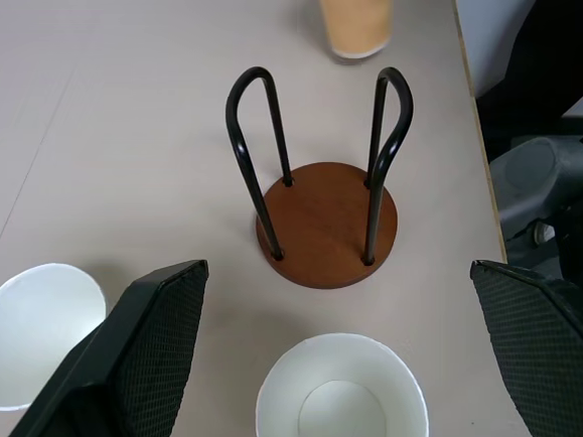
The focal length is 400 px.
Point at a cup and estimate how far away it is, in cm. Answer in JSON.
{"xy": [342, 418], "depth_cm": 23.6}
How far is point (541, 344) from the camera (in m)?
0.07
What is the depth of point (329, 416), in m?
0.24
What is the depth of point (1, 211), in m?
0.35
